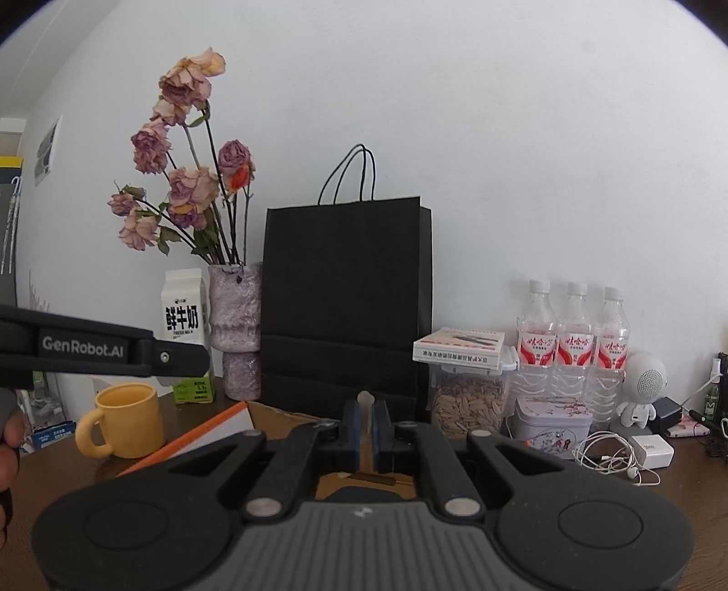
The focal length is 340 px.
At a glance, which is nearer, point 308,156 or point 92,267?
point 308,156

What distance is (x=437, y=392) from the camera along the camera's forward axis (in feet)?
1.477

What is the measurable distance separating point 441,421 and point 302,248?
316 millimetres

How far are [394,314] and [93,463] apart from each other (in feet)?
1.520

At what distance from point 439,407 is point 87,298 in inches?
48.73

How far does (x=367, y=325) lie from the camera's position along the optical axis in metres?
0.461

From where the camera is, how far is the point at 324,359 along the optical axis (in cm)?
49.5

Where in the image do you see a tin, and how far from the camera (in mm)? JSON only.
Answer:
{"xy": [551, 421], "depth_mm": 374}

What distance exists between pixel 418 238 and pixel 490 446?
1.191ft

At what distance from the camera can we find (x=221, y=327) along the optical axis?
1.748 ft

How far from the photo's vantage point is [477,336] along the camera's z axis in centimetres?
44.0

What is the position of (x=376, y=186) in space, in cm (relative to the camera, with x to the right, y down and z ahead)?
(1.9, -23.9, 53.6)

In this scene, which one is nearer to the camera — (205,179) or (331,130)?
(205,179)

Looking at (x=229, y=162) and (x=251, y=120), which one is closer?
(x=229, y=162)

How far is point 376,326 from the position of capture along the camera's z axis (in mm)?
456

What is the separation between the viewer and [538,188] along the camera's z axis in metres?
0.449

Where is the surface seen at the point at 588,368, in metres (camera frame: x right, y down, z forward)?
(0.334, 0.059, 0.424)

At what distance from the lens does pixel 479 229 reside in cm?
49.4
